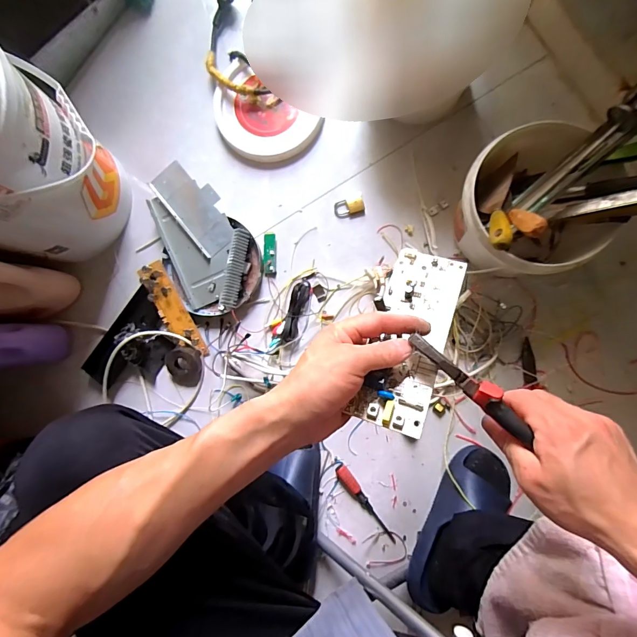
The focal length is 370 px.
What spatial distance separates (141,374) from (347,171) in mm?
589

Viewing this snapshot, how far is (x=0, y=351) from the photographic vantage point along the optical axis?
25.00 inches

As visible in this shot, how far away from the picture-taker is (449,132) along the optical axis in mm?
743

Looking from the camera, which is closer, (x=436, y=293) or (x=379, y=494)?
(x=436, y=293)

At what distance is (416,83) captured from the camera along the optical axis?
2.376 feet

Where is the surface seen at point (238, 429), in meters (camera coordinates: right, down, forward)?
(-0.063, 0.088, 0.293)

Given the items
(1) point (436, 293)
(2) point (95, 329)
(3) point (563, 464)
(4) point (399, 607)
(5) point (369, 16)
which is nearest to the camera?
(3) point (563, 464)

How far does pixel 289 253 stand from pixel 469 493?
545 millimetres

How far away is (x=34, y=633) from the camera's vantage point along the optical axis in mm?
234

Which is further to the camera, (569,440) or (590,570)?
(590,570)

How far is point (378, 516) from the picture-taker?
2.308 ft

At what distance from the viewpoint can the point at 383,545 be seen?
70.1cm

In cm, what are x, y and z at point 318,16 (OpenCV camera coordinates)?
(-0.1, -66.1, 81.5)

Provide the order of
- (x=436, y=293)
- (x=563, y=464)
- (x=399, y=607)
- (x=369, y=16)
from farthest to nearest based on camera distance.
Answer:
(x=369, y=16)
(x=399, y=607)
(x=436, y=293)
(x=563, y=464)

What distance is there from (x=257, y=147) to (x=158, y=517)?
0.706 metres

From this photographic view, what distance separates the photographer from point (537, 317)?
0.689 m

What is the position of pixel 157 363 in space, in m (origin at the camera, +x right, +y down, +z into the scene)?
(-0.330, 0.092, 0.763)

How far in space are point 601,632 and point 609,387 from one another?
46.9 cm

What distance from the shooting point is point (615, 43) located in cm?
64.3

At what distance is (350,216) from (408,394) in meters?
0.498

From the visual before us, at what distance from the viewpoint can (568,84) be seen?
2.398 feet

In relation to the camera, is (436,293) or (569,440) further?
(436,293)

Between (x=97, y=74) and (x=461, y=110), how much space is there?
77.0cm
